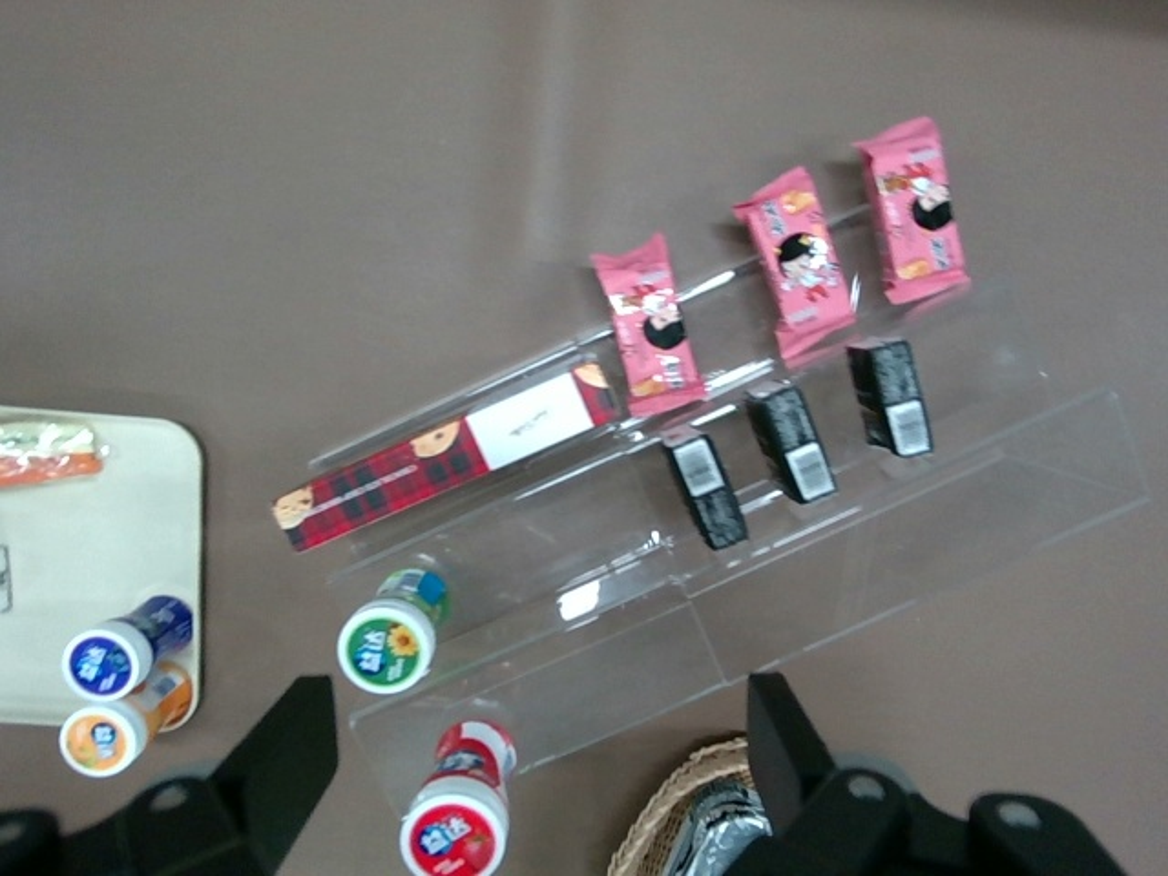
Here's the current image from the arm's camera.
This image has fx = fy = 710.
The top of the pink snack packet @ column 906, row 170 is 7 centimeters above the table.
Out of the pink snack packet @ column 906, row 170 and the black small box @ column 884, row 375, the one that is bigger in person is the pink snack packet.
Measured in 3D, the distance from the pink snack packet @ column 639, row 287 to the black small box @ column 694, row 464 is 14 centimeters.
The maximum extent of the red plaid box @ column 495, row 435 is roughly 24 centimeters.
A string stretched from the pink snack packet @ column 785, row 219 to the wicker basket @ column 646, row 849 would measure 50 centimeters.
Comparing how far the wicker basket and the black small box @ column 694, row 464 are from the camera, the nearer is the black small box.
